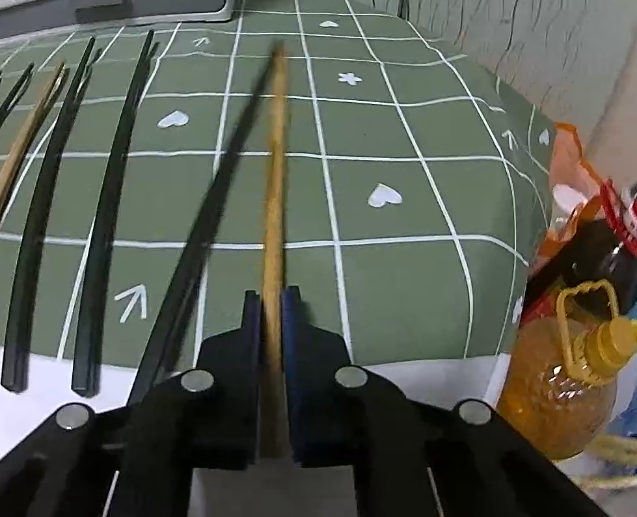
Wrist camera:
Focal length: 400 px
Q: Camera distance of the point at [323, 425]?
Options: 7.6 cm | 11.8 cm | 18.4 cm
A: 7.6 cm
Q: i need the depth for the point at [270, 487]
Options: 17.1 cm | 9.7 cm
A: 9.7 cm
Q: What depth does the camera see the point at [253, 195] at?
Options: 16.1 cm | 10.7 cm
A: 16.1 cm
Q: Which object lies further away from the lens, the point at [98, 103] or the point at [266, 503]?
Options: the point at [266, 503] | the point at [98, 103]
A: the point at [98, 103]
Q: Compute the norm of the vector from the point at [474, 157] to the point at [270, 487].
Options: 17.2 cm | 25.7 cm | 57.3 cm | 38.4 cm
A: 17.2 cm
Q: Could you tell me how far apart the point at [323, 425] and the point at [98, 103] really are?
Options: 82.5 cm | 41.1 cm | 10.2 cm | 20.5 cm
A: 20.5 cm
